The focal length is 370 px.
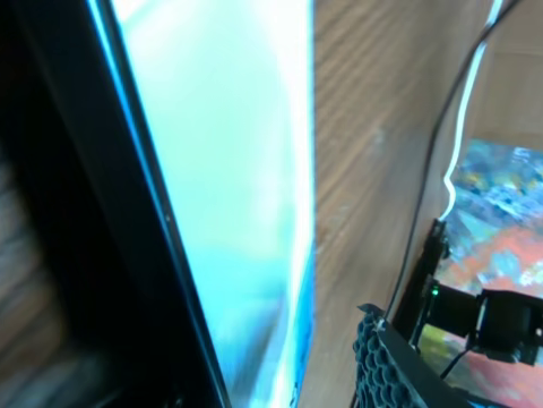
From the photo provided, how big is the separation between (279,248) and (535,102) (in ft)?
3.032

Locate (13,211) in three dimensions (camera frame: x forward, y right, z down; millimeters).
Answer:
(52, -36, 1)

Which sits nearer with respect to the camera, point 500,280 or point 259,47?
point 259,47

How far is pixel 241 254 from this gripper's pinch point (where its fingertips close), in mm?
23

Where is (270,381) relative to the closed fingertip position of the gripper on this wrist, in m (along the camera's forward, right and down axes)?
(0.035, -0.001, 0.029)

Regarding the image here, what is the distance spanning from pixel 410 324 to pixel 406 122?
1.073 feet

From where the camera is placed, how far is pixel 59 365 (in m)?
0.065

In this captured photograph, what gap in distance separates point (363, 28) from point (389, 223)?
18.4 centimetres

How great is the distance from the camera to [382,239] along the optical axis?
0.283 metres

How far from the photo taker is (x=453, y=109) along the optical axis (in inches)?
16.76

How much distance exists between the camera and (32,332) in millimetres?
59

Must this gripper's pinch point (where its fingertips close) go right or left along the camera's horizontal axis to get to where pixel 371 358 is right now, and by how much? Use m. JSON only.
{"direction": "right", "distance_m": 0.024}

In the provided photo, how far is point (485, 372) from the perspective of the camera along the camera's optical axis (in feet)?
4.800

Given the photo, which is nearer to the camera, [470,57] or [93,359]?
[93,359]

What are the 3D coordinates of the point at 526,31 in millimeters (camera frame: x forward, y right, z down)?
(729, 517, -350)

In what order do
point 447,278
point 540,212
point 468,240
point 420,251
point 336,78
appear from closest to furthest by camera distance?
point 336,78
point 420,251
point 540,212
point 468,240
point 447,278

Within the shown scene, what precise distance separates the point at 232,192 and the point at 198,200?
12 millimetres

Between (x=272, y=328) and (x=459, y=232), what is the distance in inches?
45.00

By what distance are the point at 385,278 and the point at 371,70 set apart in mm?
234

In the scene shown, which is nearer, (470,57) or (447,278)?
(470,57)

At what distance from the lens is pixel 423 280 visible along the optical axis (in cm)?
52.1

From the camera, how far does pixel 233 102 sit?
0.074m

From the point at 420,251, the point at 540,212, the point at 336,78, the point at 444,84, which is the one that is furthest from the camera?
the point at 540,212

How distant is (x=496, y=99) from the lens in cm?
83.2

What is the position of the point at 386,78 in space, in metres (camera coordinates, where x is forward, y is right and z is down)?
(0.179, 0.056, -0.061)

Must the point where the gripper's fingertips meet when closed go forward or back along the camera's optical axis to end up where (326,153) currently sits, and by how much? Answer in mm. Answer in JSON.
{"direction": "forward", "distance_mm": 45}

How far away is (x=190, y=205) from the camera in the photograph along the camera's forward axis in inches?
2.73
